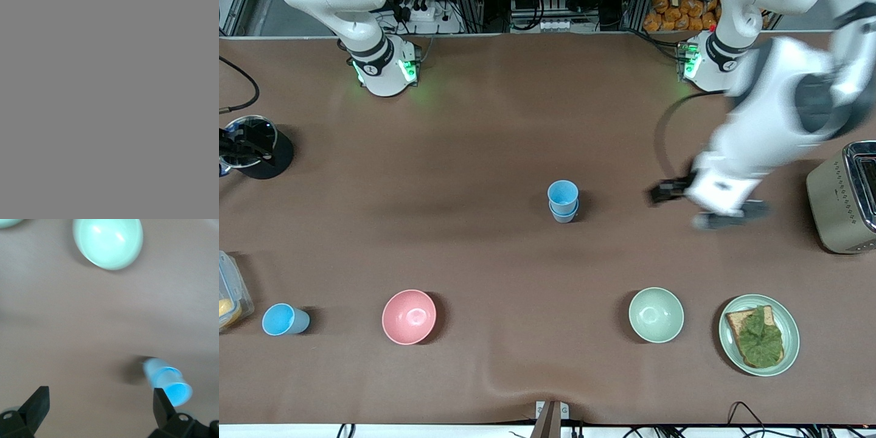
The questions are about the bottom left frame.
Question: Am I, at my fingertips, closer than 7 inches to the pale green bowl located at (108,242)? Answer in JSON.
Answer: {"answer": false}

